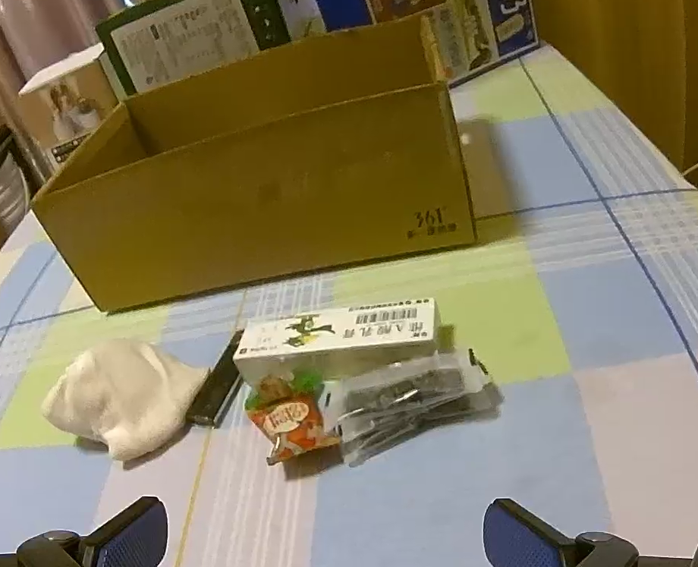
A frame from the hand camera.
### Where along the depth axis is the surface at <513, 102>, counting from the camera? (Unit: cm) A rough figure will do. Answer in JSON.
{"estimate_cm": 61}

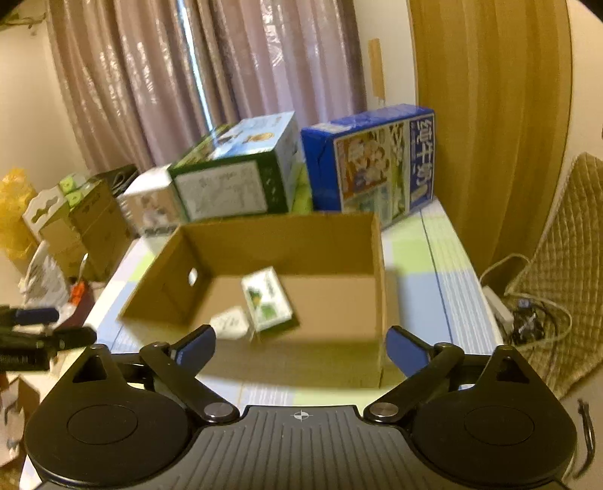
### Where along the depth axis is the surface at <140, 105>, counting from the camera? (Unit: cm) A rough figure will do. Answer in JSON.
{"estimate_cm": 123}

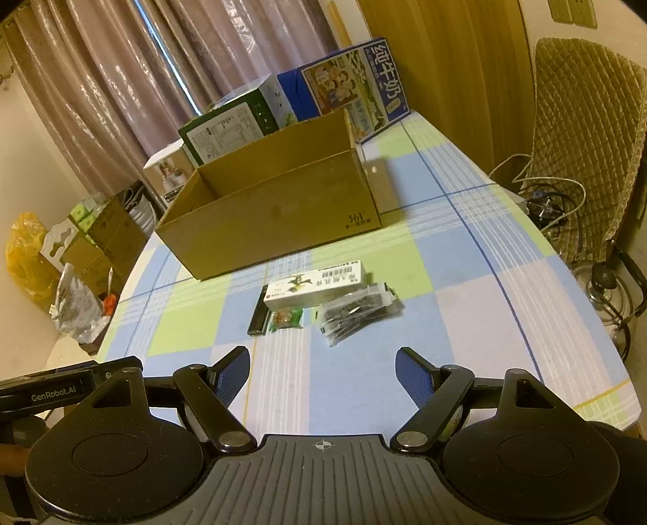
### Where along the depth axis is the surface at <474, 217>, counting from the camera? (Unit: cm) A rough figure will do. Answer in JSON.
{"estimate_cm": 38}

